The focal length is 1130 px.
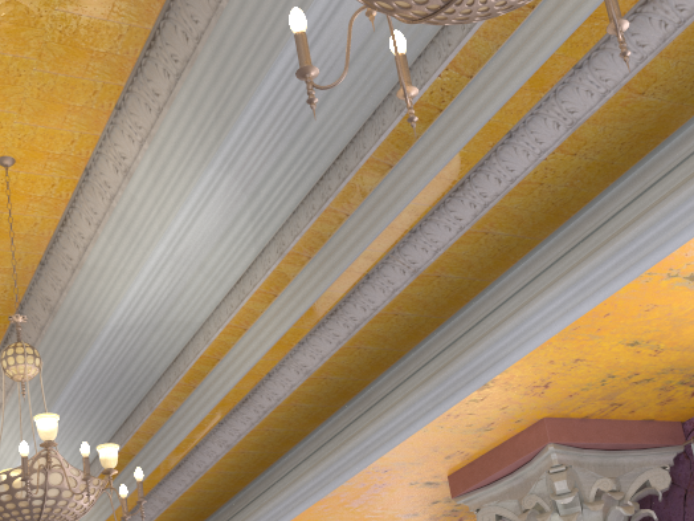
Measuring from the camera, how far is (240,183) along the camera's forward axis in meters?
5.96

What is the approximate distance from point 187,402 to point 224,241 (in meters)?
1.59

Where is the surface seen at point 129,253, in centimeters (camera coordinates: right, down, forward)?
(-124, -2, 664)

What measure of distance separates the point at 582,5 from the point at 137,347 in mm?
4185

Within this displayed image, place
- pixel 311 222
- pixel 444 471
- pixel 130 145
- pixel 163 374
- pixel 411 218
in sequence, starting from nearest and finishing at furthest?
pixel 411 218
pixel 311 222
pixel 130 145
pixel 444 471
pixel 163 374

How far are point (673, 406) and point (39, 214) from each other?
387 cm

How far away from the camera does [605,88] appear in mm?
4544

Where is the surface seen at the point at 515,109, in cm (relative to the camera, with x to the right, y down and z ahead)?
(68, -59, 473)

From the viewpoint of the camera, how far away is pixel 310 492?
7.13 meters

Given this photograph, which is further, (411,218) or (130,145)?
(130,145)

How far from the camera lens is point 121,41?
224 inches

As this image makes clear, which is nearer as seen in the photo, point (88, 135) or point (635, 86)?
point (635, 86)

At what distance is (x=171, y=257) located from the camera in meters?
6.57

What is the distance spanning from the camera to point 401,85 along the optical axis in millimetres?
2792

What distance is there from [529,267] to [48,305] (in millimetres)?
3415

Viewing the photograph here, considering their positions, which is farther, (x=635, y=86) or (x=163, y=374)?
(x=163, y=374)

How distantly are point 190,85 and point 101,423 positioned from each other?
3624 mm

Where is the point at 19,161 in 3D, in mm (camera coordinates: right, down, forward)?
(-1762, -508, 6402)

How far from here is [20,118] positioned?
6.08m

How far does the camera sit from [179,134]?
5843mm

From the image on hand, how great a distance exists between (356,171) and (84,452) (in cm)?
180

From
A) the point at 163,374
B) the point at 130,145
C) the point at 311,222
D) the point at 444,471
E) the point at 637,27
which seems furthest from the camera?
the point at 163,374

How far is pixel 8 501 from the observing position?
526 centimetres
